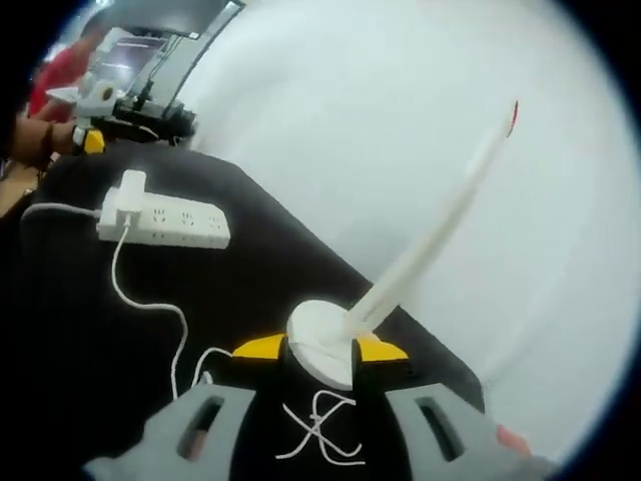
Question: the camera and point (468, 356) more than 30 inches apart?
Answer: no

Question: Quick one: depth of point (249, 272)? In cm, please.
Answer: About 29.6 centimeters from the camera.

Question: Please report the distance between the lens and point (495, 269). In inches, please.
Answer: Point (495, 269) sits about 15.0 inches away.

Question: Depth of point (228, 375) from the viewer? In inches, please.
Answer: It's roughly 2.6 inches from the lens.

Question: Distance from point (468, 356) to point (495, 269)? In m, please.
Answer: It's about 0.237 meters.

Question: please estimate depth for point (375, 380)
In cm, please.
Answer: Estimated at 6.7 centimeters.

